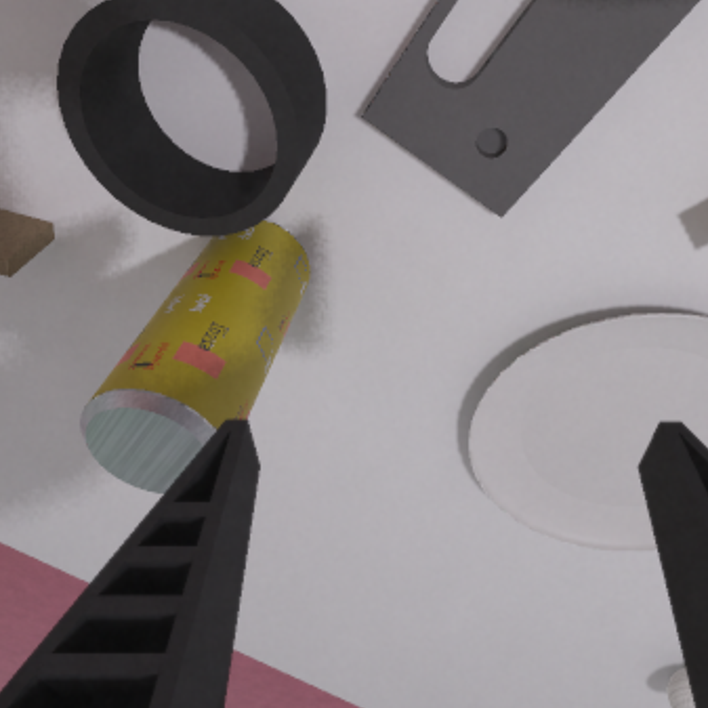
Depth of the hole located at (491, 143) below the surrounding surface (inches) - 0.2 inches
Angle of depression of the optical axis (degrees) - 49°
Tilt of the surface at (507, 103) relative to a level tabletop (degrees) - 0°
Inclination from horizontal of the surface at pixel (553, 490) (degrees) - 8°
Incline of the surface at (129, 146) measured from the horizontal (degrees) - 90°
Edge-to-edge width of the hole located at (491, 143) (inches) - 0.5 inches
